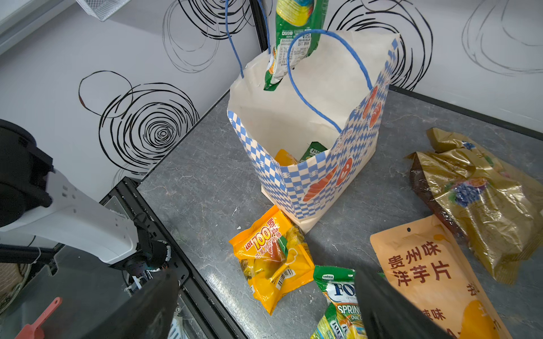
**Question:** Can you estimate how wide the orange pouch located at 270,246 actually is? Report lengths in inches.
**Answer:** Just about 5.4 inches.

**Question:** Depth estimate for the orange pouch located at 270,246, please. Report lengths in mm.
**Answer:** The camera is 388 millimetres from the orange pouch located at 270,246.

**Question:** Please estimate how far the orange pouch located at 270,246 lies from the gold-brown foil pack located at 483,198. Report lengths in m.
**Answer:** Just about 0.404 metres.

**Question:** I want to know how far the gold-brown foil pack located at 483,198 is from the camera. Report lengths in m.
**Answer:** I'd estimate 0.348 metres.

